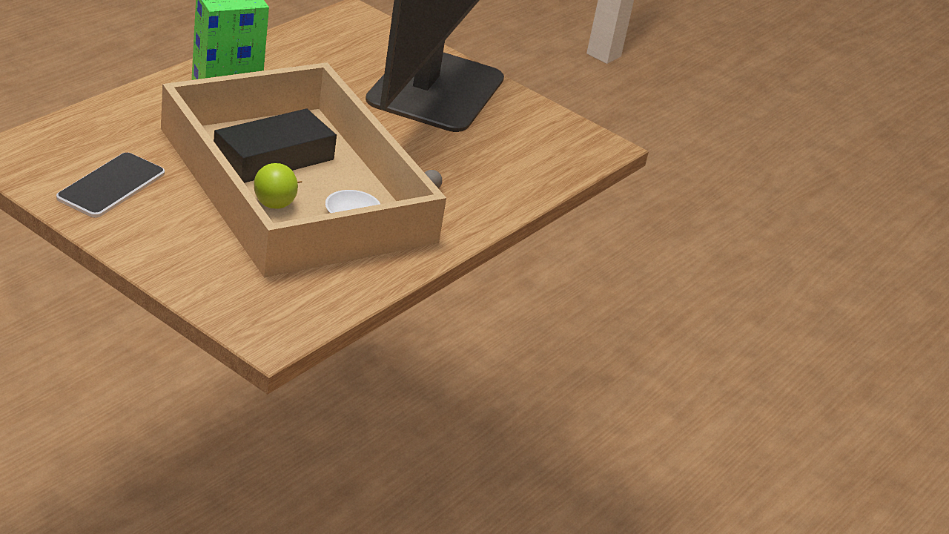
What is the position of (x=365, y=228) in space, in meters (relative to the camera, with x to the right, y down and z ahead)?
(-0.144, -0.050, 2.120)

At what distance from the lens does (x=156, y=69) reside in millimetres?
4040

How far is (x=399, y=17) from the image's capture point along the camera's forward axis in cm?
221.5

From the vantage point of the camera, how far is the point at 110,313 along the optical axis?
322.8 cm

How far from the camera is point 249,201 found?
208.4 cm

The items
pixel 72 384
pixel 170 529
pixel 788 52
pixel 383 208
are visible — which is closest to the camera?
pixel 383 208

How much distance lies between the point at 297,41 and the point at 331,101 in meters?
0.256

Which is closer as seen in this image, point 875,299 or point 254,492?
point 254,492

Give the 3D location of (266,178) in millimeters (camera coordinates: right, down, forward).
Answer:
(-281, -120, 2169)

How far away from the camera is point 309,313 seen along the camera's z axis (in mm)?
2034

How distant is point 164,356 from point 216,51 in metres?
0.947

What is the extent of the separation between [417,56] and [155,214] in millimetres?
467

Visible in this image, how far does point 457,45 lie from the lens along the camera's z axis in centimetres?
438.5

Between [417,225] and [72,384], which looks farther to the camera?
[72,384]

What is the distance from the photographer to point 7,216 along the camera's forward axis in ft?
11.288

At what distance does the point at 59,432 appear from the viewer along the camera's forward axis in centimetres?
292.9

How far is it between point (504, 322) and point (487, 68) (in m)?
0.904
